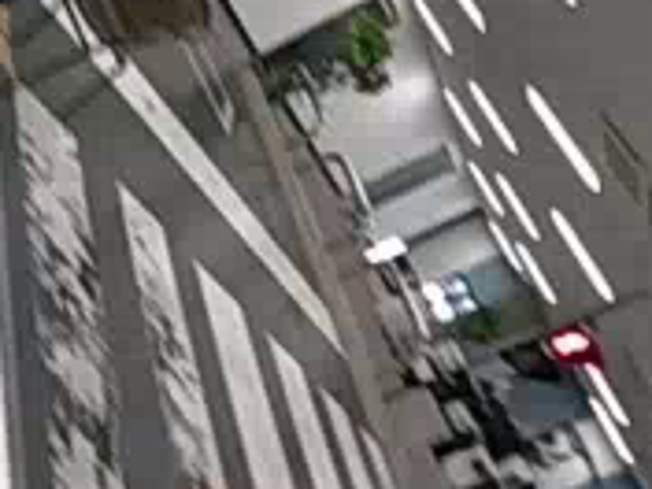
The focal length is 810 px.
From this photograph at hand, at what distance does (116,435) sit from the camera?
7.685 feet

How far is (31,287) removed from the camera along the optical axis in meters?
2.237

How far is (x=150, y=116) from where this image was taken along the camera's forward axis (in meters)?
4.391

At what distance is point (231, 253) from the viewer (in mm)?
4701

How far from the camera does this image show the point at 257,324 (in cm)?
454.8

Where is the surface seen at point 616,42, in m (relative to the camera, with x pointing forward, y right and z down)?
(5.154, 1.815, -1.276)

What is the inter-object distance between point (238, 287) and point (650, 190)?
3289 mm

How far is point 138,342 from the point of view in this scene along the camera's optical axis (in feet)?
9.203

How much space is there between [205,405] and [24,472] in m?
1.355

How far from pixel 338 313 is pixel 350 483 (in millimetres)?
2437

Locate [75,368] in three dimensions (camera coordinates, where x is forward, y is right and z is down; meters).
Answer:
(2.282, -0.722, 0.357)

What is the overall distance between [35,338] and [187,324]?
1278 mm

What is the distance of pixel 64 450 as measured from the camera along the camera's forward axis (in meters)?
2.032

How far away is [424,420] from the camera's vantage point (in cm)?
694.9

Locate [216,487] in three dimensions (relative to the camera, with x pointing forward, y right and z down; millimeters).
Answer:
(2883, -395, 863)

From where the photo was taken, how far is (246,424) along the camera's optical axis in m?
3.515

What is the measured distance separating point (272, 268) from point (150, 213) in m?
2.125
